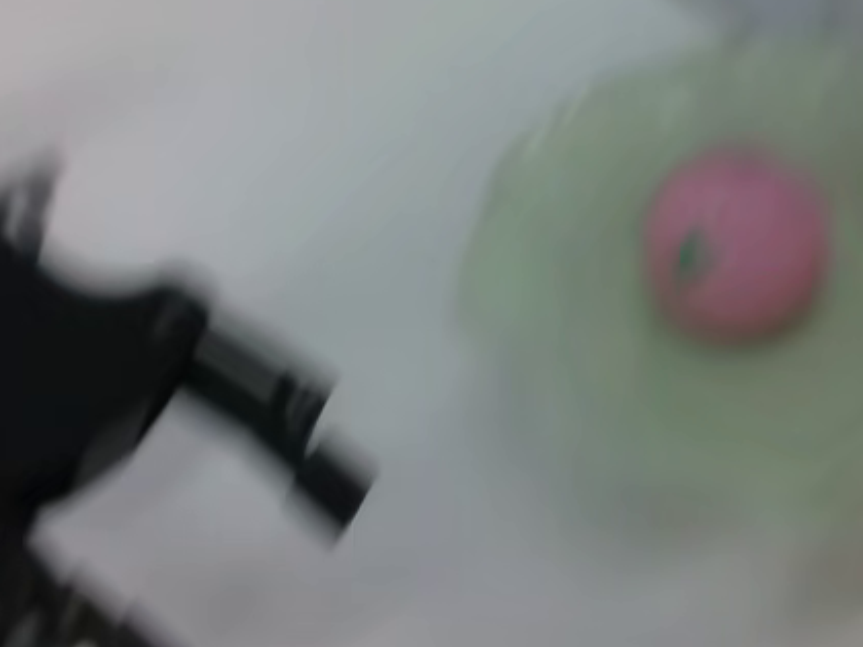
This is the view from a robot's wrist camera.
Q1. Edge to edge, how wide is the peach at x=734, y=245? (Unit: millimetres)
A1. Maybe 70 mm.

Q2. Work out how far the peach at x=734, y=245 is from the camera's viewpoint. (Unit: millimetres)
A2. Estimated at 427 mm.

